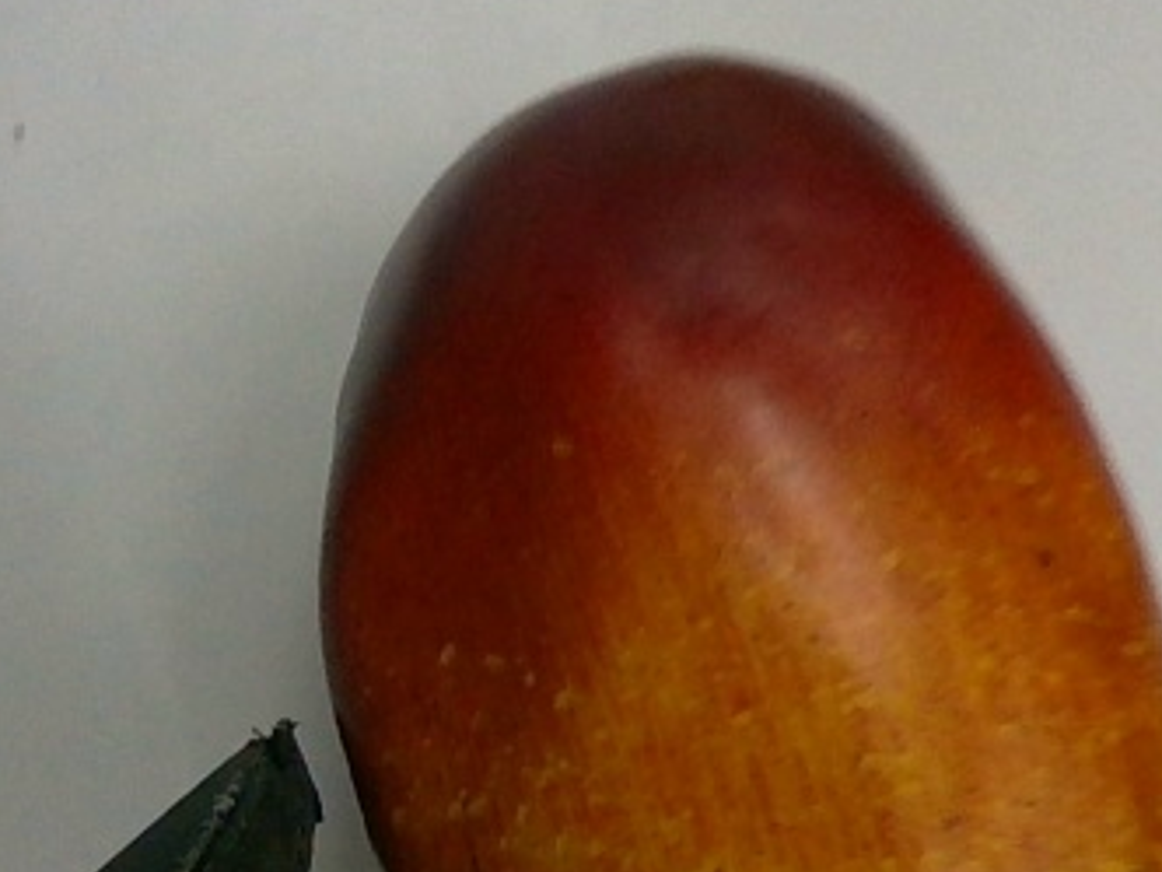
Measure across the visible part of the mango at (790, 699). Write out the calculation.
Actual size ≈ 5.3 cm
Edges: (369, 822), (1152, 594)
Size in the image = √((1152 − 369)² + (822 − 594)²) = 816 px
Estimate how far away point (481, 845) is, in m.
0.09
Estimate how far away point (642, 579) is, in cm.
8.4
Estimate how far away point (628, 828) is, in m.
0.08
